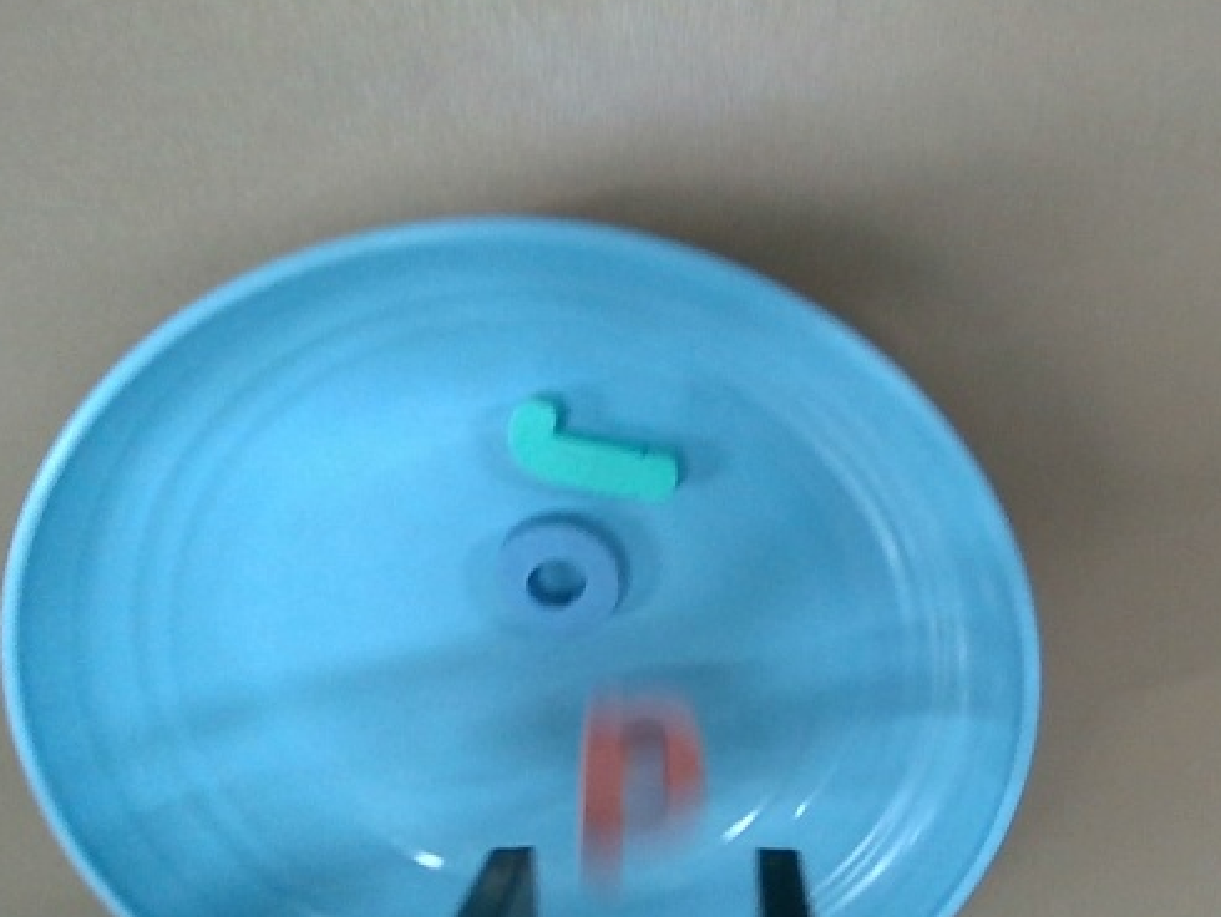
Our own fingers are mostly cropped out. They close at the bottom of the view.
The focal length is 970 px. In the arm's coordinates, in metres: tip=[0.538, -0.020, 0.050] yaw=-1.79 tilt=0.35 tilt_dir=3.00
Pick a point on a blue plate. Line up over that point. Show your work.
Blue plate: at (223, 626)
Where the gripper would land: (648, 724)
Gap right in the picture ≈ -0.086 m
Gap up in the picture ≈ 0.028 m
Picture right, in the arm's axes = (cos(yaw), sin(yaw)) = (cos(-1.79), sin(-1.79)) = (-0.217, -0.976)
Picture up, in the arm's axes = (-sin(yaw), cos(yaw)) = (0.976, -0.217)
Move = gap right * picture right + gap up * picture up = -0.086 * (-0.217, -0.976) + 0.028 * (0.976, -0.217) = (0.046, 0.078) m
New position = tip + move = (0.538, -0.020) + (0.046, 0.078) = (0.584, 0.058) m
Distance to move = sqrt(0.046^2 + 0.078^2) = 0.091 m
Lined up already (within 0.02 m)? 0.091 >= 0.02, so no
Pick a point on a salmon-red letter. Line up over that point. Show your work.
Salmon-red letter: at (639, 788)
Where the gripper would land: (648, 724)
Gap right in the picture ≈ -0.003 m
Gap up in the picture ≈ -0.017 m
Picture right, in the arm's axes = (cos(yaw), sin(yaw)) = (cos(-1.79), sin(-1.79)) = (-0.217, -0.976)
Picture up, in the arm's axes = (-sin(yaw), cos(yaw)) = (0.976, -0.217)
Move = gap right * picture right + gap up * picture up = -0.003 * (-0.217, -0.976) + (-0.017) * (0.976, -0.217) = (-0.016, 0.007) m
New position = tip + move = (0.538, -0.020) + (-0.016, 0.007) = (0.522, -0.013) m
Distance to move = sqrt((-0.016)^2 + 0.007^2) = 0.017 m
Lined up already (within 0.02 m)? 0.017 < 0.02, so yes
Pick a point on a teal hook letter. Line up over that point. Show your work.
Teal hook letter: at (591, 457)
Where the gripper would land: (648, 724)
Gap right in the picture ≈ -0.009 m
Gap up in the picture ≈ 0.063 m
Picture right, in the arm's axes = (cos(yaw), sin(yaw)) = (cos(-1.79), sin(-1.79)) = (-0.217, -0.976)
Picture up, in the arm's axes = (-sin(yaw), cos(yaw)) = (0.976, -0.217)
Move = gap right * picture right + gap up * picture up = -0.009 * (-0.217, -0.976) + 0.063 * (0.976, -0.217) = (0.063, -0.005) m
New position = tip + move = (0.538, -0.020) + (0.063, -0.005) = (0.601, -0.025) m
Distance to move = sqrt(0.063^2 + (-0.005)^2) = 0.063 m
Lined up already (within 0.02 m)? 0.063 >= 0.02, so no
